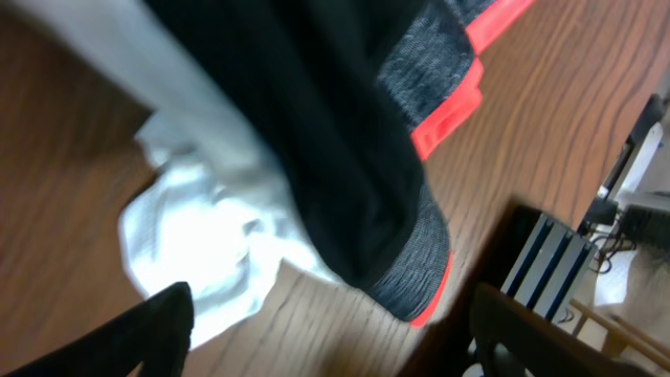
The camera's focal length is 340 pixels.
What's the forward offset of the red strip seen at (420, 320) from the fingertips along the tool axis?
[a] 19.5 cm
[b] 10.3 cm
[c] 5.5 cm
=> [c]
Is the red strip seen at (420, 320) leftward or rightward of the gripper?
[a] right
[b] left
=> [a]
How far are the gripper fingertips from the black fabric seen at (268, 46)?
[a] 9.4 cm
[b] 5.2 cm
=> [a]
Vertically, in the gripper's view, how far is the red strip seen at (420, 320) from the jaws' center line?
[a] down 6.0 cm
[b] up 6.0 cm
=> [a]
